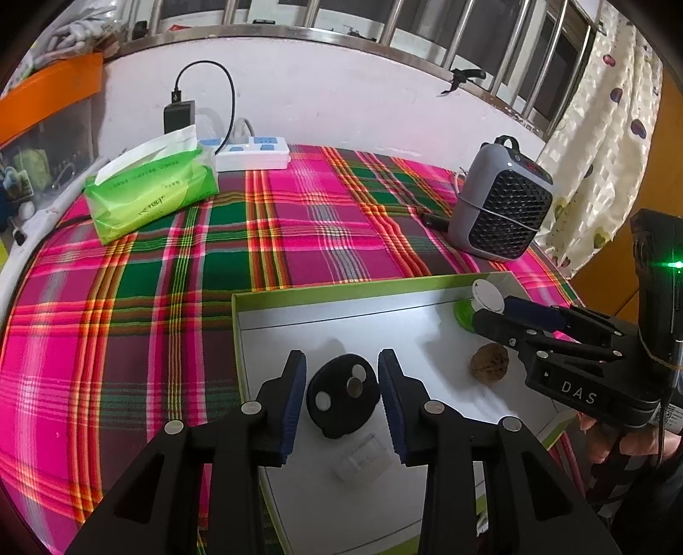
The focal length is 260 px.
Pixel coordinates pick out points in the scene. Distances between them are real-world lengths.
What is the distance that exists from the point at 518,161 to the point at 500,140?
0.197ft

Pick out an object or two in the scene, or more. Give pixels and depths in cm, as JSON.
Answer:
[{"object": "black round disc", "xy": [342, 395], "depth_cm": 12.1}]

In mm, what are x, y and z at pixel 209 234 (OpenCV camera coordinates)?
(-115, -49, 205)

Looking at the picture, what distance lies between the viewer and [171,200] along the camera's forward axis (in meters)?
0.196

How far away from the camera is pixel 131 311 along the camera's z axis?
0.141 meters

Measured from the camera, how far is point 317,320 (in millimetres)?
172

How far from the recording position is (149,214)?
185 mm

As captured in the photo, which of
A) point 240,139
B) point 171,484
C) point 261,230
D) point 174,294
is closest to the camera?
point 171,484

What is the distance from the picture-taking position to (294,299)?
0.487ft

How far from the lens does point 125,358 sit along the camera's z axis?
120 mm

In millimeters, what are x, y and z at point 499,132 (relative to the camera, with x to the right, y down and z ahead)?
(381, -380, 462)

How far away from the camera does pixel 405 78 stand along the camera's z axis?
356 millimetres

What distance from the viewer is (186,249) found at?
189 millimetres

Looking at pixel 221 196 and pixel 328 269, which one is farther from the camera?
pixel 221 196

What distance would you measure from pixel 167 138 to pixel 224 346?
0.689ft

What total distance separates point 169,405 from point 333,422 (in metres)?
0.092

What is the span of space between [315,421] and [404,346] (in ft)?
0.283

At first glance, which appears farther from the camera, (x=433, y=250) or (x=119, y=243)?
(x=433, y=250)
